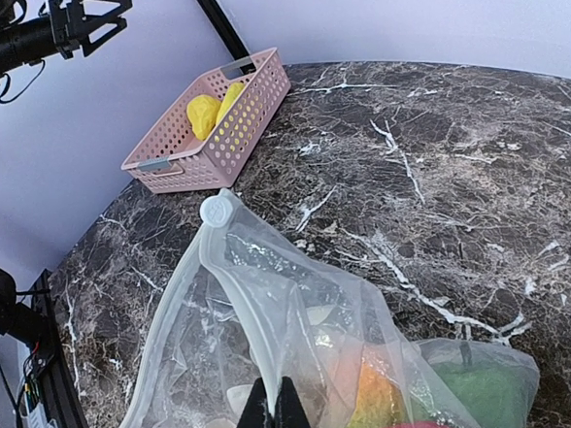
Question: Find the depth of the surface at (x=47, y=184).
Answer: 57.8 centimeters.

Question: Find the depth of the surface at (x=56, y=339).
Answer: 42.7 centimeters.

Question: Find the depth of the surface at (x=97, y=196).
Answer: 66.6 centimeters.

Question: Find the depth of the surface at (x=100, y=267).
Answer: 49.9 centimeters.

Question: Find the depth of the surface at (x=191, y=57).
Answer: 73.9 centimeters.

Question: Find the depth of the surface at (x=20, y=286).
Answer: 57.3 centimeters.

